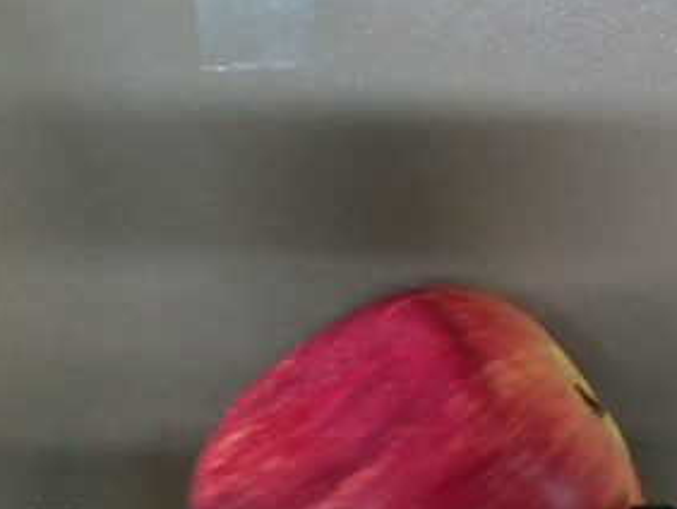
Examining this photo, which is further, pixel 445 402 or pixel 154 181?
pixel 154 181

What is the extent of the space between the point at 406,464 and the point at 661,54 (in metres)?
0.095

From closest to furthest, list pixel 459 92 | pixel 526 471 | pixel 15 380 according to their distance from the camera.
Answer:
pixel 526 471
pixel 459 92
pixel 15 380

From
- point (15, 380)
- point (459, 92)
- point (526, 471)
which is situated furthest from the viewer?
point (15, 380)

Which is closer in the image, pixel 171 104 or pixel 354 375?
pixel 354 375

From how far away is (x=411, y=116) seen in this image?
0.184 m

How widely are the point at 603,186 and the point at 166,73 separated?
9.1cm

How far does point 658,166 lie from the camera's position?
181mm

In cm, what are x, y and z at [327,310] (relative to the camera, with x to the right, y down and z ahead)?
(-0.2, 1.1, 19.5)

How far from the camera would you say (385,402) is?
5.77 inches

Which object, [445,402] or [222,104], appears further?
[222,104]

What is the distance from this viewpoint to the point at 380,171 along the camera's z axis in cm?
18.8

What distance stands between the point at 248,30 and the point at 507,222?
2.54 inches

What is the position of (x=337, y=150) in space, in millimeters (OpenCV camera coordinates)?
(0, -21, 187)

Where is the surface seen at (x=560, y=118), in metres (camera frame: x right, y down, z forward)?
(0.044, -0.027, 0.181)

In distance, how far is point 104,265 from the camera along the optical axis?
19.8cm

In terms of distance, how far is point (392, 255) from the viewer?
0.191 m

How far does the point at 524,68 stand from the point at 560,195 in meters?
0.027

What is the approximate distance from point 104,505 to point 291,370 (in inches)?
2.81

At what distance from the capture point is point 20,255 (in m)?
0.200

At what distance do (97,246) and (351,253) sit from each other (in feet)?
0.173

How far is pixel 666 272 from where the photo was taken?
0.610ft

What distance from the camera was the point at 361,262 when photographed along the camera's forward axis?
0.192 metres
